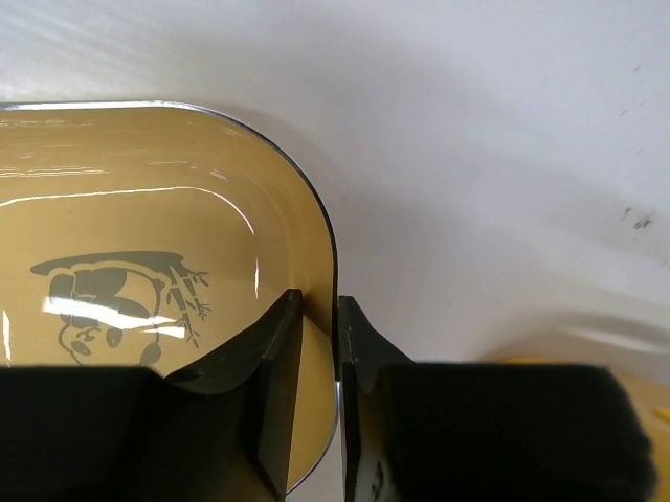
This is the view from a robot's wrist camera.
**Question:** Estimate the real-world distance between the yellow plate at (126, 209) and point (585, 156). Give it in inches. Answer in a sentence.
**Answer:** Going straight from the yellow plate at (126, 209) to point (585, 156) covers 8.1 inches.

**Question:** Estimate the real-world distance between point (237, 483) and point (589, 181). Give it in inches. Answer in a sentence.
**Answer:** The segment joining point (237, 483) and point (589, 181) has a length of 8.3 inches.

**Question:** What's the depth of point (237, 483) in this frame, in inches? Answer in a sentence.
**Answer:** The camera sees point (237, 483) at a depth of 2.5 inches.

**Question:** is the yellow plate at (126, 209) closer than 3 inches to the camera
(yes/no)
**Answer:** no

